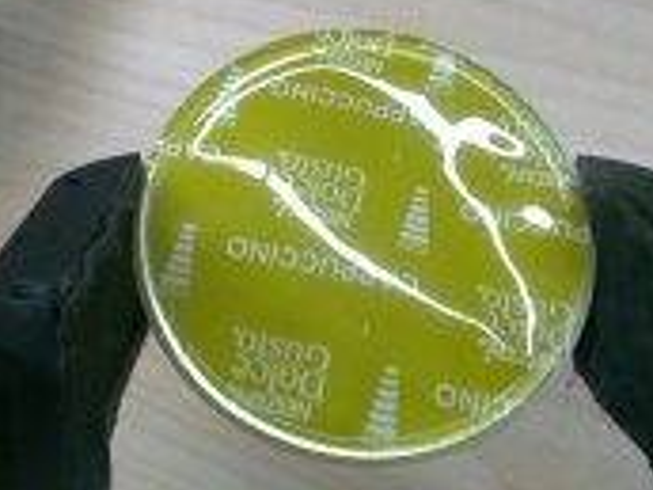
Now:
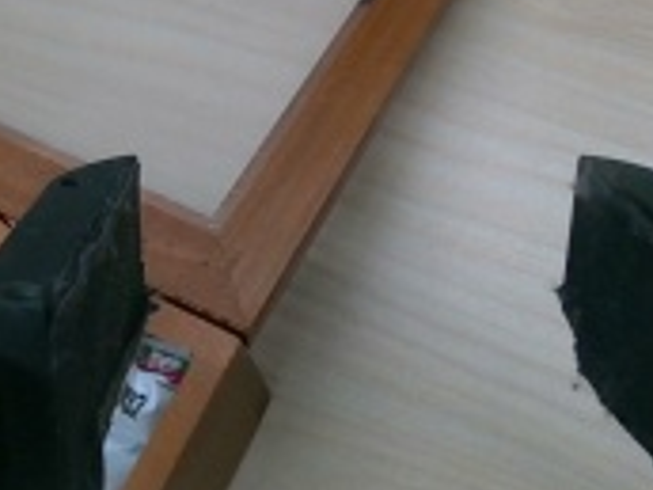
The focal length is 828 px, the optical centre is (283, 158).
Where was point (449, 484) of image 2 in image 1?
hidden
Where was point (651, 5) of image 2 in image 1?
out of view
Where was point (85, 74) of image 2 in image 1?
out of view
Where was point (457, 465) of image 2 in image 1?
hidden
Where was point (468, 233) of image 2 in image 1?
out of view
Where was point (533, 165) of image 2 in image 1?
out of view
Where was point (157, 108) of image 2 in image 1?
out of view
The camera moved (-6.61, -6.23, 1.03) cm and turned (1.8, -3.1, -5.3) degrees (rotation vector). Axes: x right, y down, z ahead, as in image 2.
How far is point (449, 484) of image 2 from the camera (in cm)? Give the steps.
Same point in image 1: hidden, so can't triangulate
Depth by eye ≈ 19.8 cm
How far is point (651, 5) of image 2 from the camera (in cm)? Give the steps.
Same point in image 1: out of view, so can't triangulate
Depth by eye ≈ 25.7 cm
